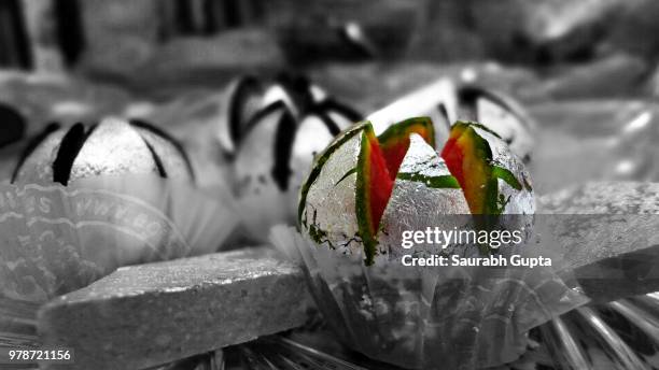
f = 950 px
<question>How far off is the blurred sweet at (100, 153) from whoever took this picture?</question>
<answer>23.2 centimeters.</answer>
